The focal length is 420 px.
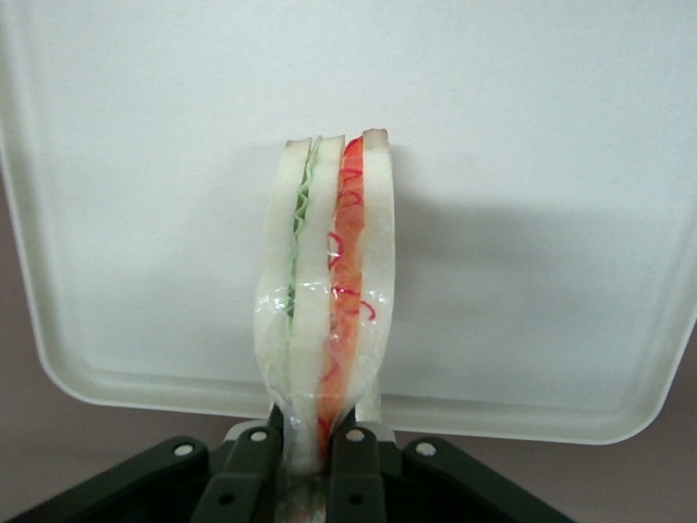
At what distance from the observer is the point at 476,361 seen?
0.850ft

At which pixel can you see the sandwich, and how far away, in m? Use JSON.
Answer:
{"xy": [325, 295], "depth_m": 0.137}

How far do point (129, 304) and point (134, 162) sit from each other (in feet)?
0.281

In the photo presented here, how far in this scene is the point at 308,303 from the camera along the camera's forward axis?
0.447ft

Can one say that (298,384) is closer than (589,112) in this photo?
Yes

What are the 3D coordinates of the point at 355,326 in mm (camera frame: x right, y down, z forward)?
(1, 19, 134)

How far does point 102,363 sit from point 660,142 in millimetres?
346

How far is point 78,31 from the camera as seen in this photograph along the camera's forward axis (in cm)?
20.6

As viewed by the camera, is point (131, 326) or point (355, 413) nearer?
point (355, 413)

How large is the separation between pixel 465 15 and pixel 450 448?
19.0cm

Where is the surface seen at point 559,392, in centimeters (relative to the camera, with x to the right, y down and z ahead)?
(13.1, 7.9, 26.5)

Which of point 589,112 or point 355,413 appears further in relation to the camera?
point 589,112

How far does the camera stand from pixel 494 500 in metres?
0.090

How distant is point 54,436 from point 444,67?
34.2 centimetres

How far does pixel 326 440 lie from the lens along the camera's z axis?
12.2cm

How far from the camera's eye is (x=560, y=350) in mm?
255

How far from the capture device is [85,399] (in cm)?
26.7

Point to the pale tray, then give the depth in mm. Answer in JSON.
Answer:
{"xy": [545, 165], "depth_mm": 219}

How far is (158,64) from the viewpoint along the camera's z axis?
8.27 inches
